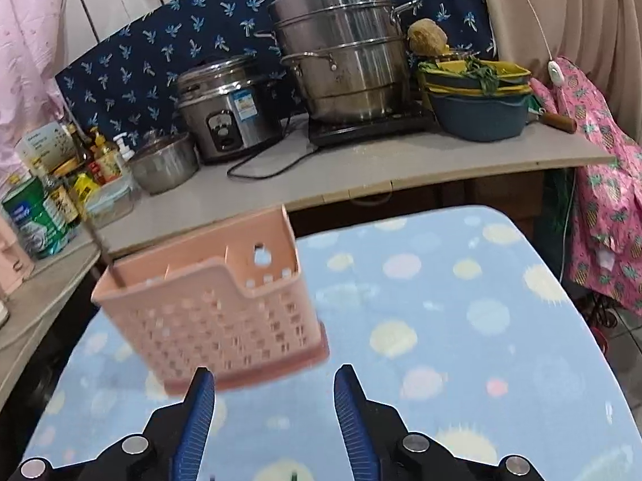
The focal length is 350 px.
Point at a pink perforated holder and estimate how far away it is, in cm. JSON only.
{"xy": [219, 297], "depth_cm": 28.3}
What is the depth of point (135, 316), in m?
0.30
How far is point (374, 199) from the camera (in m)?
0.60
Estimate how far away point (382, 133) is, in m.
0.67
